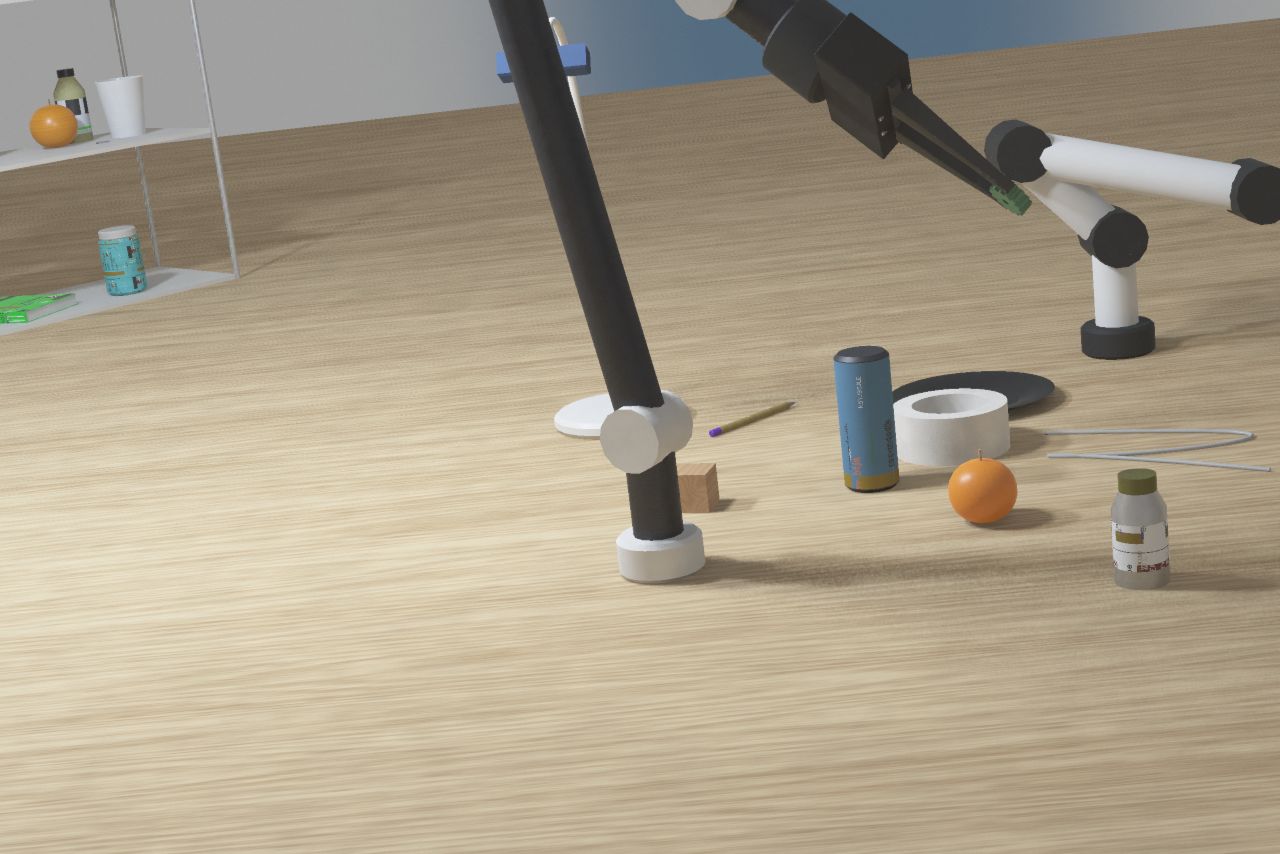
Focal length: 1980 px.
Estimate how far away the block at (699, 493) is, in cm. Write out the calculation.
Actual size ≈ 4.7 cm
Edges: (696, 463), (701, 512)
Size in the image = sqrt((701 - 696)^2 + (512 - 463)^2) = 49 px
Depth = focal length * actual size / size in the image = 1980 * 4.7 / 49 = 189.9 cm
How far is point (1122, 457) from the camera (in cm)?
190.5
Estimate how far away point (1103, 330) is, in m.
2.28
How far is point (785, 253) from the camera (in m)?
3.19
